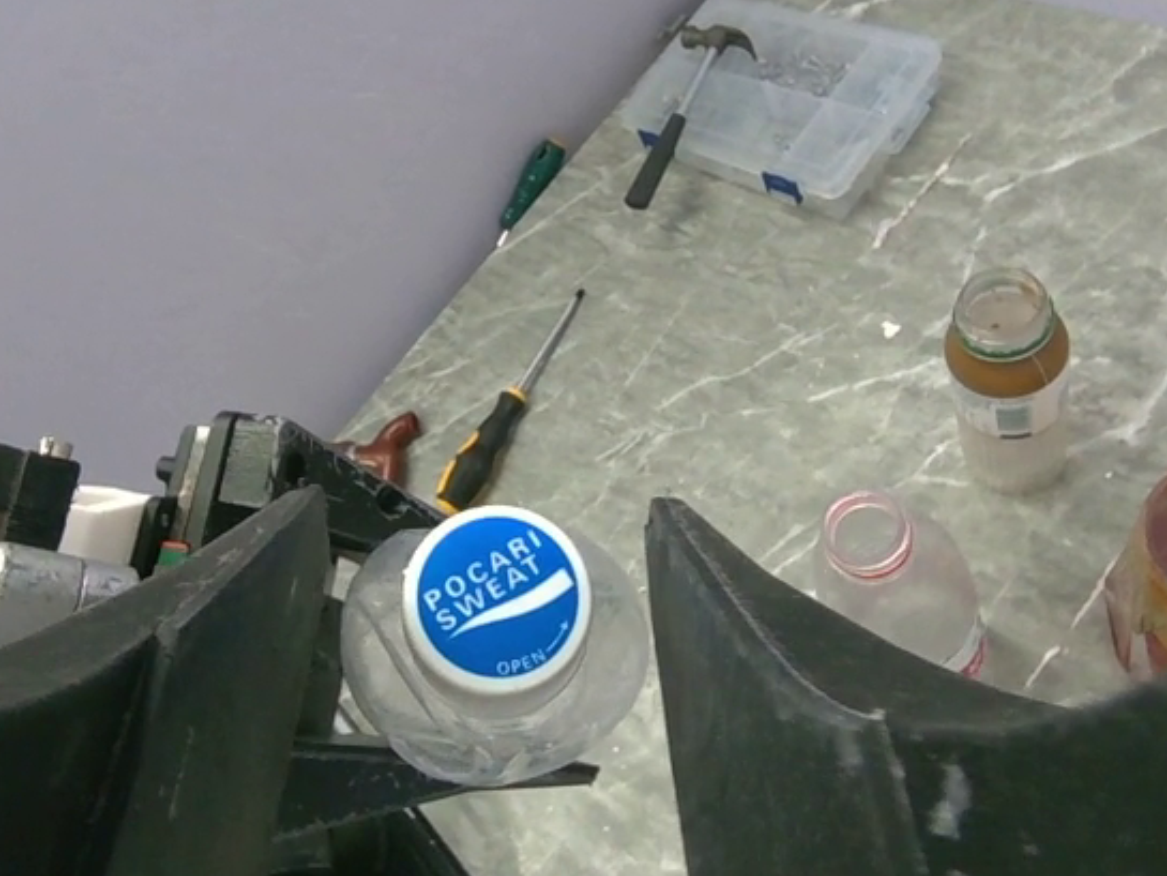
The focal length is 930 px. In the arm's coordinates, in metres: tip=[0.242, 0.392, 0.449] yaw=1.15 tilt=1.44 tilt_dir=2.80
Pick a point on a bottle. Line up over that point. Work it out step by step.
Bottle: at (497, 635)
Spot straight below the gripper: (911, 821)
Error right in the picture ≈ 0.003 m
Error up in the picture ≈ -0.021 m (as if seen from straight overhead; perspective puts the point's pixel above the landing spot)
Picture right, in the arm's axes = (cos(yaw), sin(yaw)) = (cos(1.15), sin(1.15)) = (0.408, 0.913)
Picture up, in the arm's axes = (-sin(yaw), cos(yaw)) = (-0.913, 0.408)
Move = error right × picture right + error up × picture up = 0.003 × (0.408, 0.913) + (-0.021) × (-0.913, 0.408) = (0.020, -0.006) m
Target = tip + move = (0.242, 0.392) + (0.020, -0.006) = (0.262, 0.386) m
Length of the move = √(0.020² + (-0.006)²) = 0.021 m
Already lined up (within 0.02 m)? 0.021 ≥ 0.02, so no
